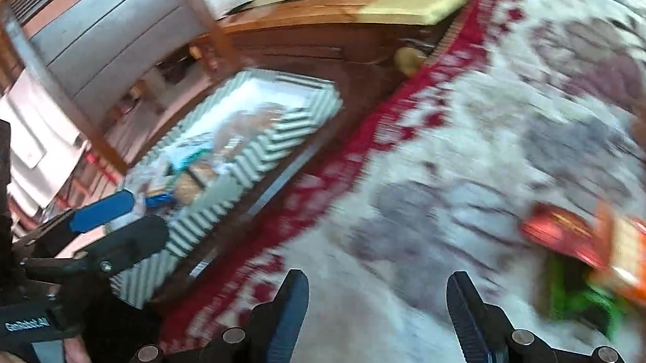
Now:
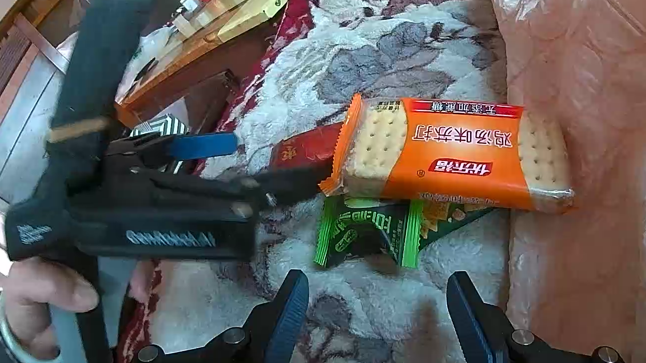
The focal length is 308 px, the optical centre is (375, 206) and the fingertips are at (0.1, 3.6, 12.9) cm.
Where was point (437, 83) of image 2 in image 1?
[620, 194]
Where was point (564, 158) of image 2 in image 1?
out of view
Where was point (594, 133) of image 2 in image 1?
out of view
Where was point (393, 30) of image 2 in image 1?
[587, 121]
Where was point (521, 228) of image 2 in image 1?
out of view
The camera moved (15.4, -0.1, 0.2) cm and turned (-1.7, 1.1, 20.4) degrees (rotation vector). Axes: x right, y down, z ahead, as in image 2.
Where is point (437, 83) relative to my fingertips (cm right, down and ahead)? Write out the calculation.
Match in image 1: (620, 194)
Lens distortion: too large to triangulate
Depth ≈ 21.5 cm
Right of the camera ≈ 4.6 cm
Down from the camera ≈ -9.2 cm
Offset = (right, down, depth) - fingertips = (4.6, -9.2, 21.5) - (0.1, 3.6, 12.9) = (4.5, -12.8, 8.6) cm
Would the fingertips close on that exact spot? no
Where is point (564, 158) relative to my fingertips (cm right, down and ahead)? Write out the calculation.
Match in image 1: out of view, so can't triangulate
Depth ≈ 12.1 cm
Right of the camera ≈ 8.7 cm
Down from the camera ≈ -2.2 cm
Offset = (right, down, depth) - fingertips = (8.7, -2.2, 12.1) - (0.1, 3.6, 12.9) = (8.6, -5.8, -0.8) cm
Would the fingertips close on that exact spot? no
